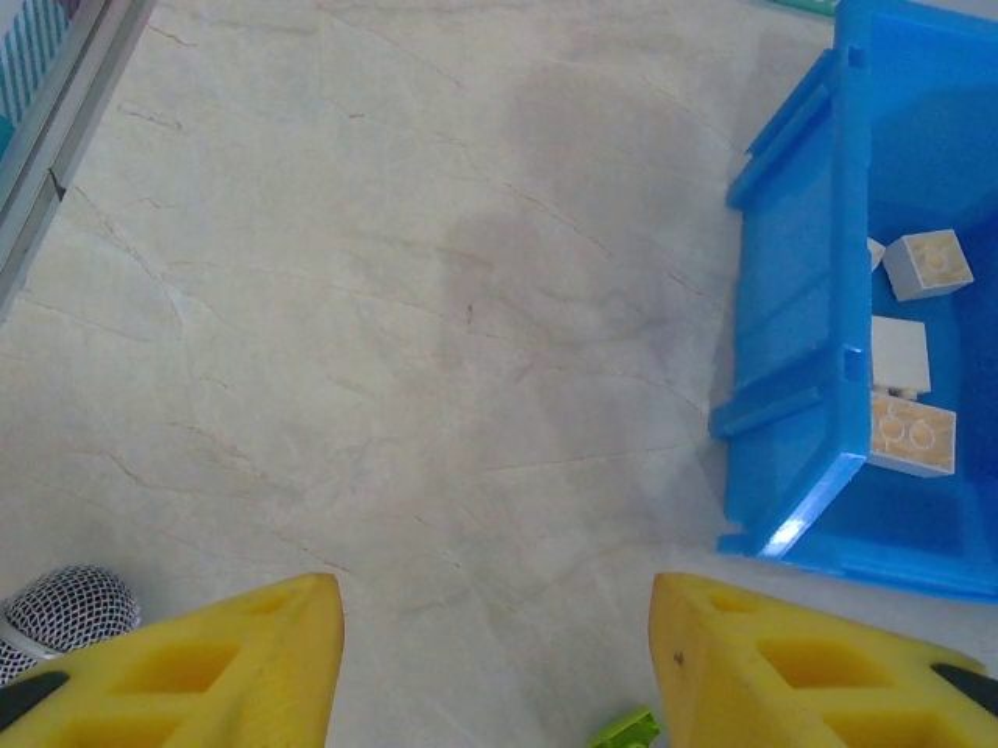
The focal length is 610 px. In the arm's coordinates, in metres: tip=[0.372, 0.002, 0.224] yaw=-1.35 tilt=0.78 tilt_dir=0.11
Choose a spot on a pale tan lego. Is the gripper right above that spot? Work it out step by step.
Pale tan lego: at (913, 435)
Spot straight below the gripper: (441, 589)
Offset right in the picture ~ 0.229 m
Offset up in the picture ~ 0.071 m
Picture right, in the arm's axes = (cos(yaw), sin(yaw)) = (cos(-1.35), sin(-1.35)) = (0.219, -0.976)
Picture up, in the arm's axes = (-sin(yaw), cos(yaw)) = (0.976, 0.219)
Move = offset right * picture right + offset up * picture up = 0.229 * (0.219, -0.976) + 0.071 * (0.976, 0.219) = (0.119, -0.208) m
New position = tip + move = (0.372, 0.002) + (0.119, -0.208) = (0.491, -0.206) m
Length of the move = sqrt(0.119**2 + (-0.208)**2) = 0.240 m
Lined up (within 0.02 m)? 0.240 >= 0.02, so no
